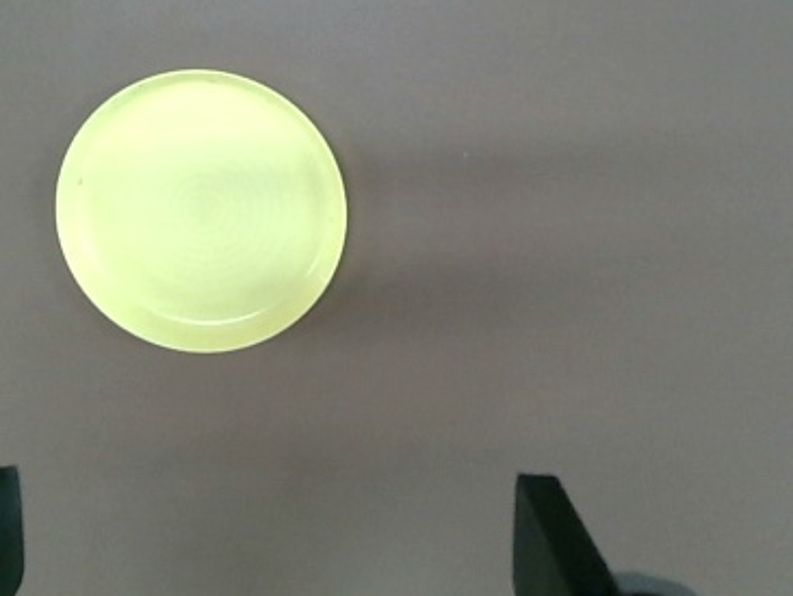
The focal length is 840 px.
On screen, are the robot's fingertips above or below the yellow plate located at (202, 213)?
below
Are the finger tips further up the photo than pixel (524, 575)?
yes
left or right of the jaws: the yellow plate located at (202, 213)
left
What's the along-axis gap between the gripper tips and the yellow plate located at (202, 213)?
38.7 cm
